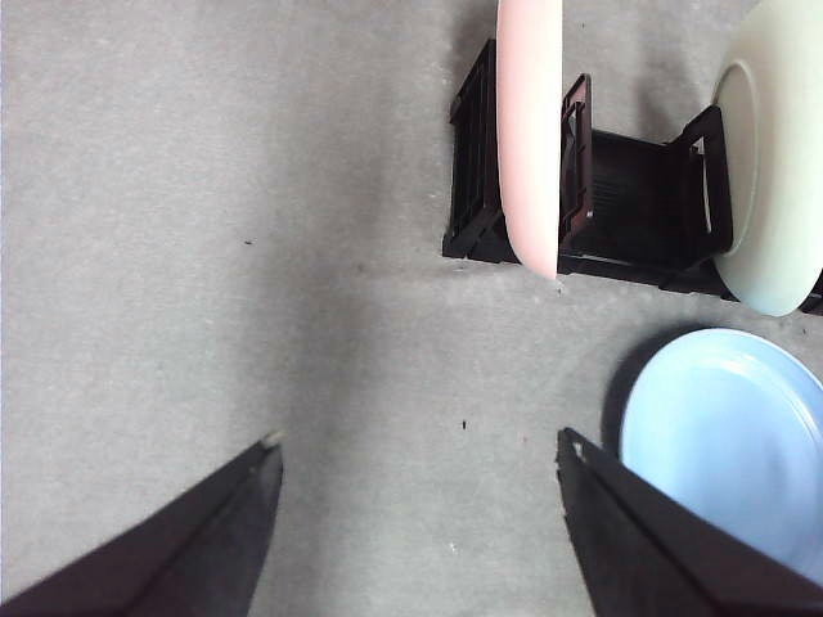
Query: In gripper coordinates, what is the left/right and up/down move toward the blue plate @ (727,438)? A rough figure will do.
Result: Right by 215 millimetres, then down by 160 millimetres.
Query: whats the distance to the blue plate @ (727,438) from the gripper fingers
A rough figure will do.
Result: 368 millimetres.
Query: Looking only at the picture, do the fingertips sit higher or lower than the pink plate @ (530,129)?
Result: Lower.
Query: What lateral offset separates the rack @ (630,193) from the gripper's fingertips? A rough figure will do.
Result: Right by 160 millimetres.
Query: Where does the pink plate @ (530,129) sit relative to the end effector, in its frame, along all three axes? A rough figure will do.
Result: Right by 47 millimetres, then up by 55 millimetres, then forward by 163 millimetres.
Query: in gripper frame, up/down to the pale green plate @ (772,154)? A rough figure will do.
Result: Up by 40 millimetres.
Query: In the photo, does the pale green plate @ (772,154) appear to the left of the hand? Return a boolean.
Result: False
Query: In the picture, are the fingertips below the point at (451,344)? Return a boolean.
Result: True.
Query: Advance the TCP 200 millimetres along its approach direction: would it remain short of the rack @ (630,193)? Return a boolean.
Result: True
